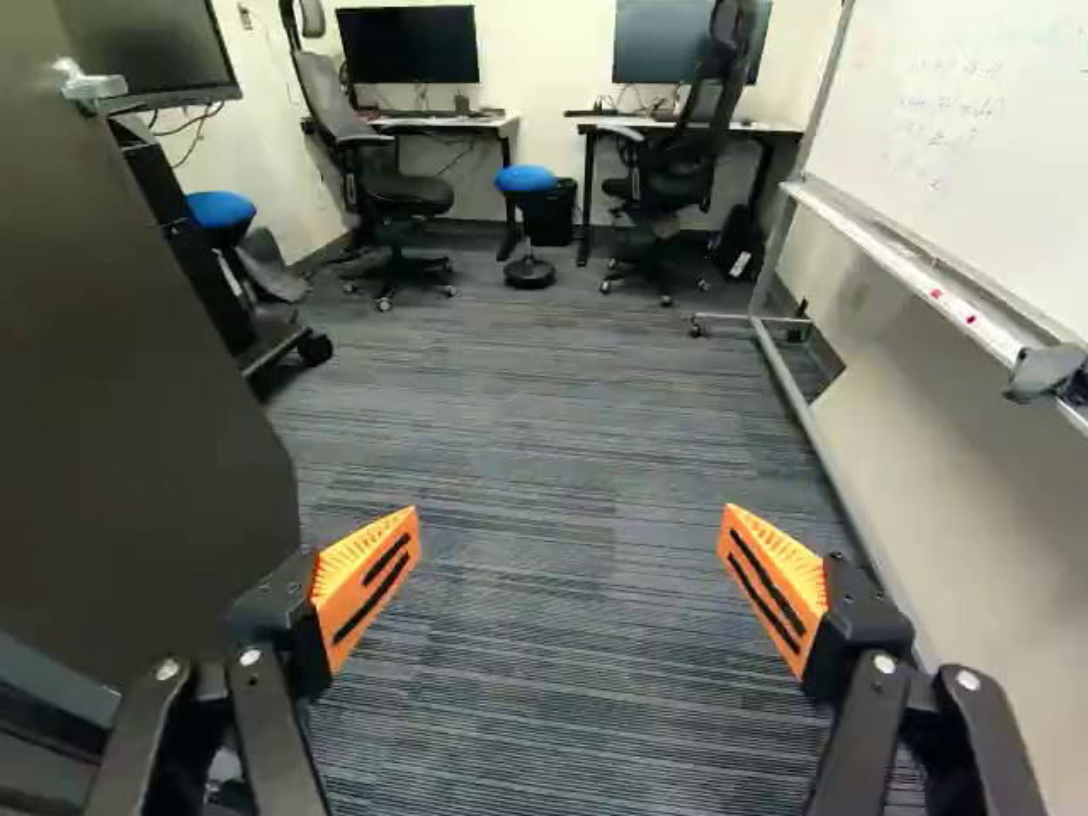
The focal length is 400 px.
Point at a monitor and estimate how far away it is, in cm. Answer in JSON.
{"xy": [405, 43], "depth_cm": 225.0}
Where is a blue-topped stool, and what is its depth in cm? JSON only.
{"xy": [534, 187], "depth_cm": 204.6}
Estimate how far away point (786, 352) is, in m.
1.866
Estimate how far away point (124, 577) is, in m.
0.464
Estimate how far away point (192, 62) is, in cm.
132.0
